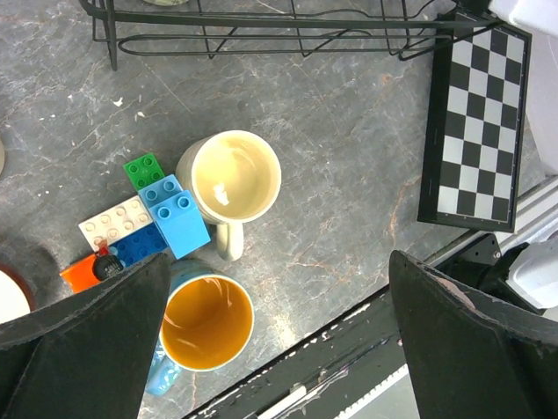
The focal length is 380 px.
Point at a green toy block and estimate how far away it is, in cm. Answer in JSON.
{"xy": [143, 171], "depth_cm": 37.9}
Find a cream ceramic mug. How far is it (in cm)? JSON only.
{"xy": [228, 171], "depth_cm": 44.7}
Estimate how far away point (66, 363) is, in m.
0.078
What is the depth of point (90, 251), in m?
0.398
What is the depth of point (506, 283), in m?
0.452
